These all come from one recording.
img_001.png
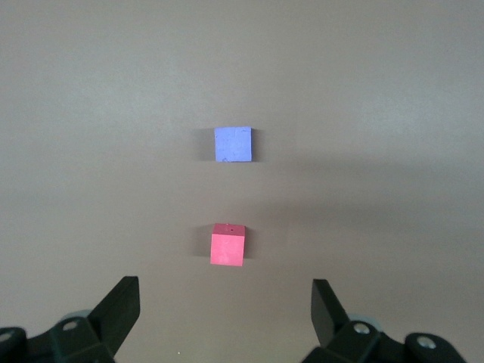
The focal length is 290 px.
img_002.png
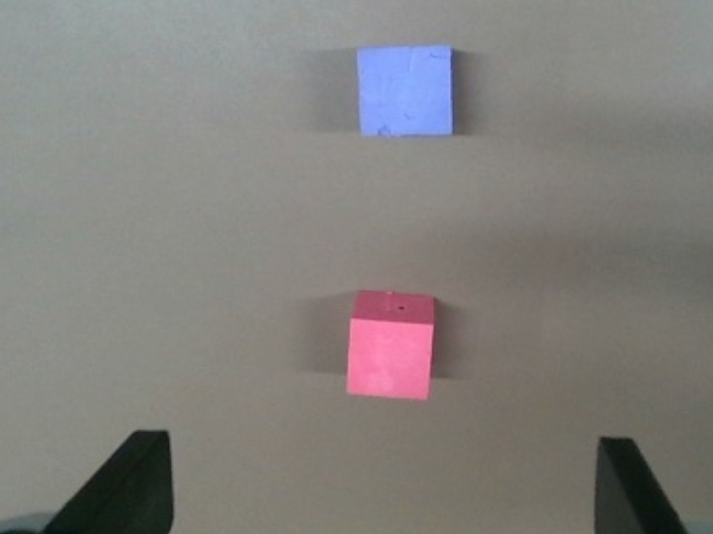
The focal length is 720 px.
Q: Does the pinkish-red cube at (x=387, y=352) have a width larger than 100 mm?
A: No
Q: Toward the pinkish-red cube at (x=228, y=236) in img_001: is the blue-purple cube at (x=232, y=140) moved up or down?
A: down
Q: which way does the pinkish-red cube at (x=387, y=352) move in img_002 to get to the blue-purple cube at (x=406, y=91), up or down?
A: up
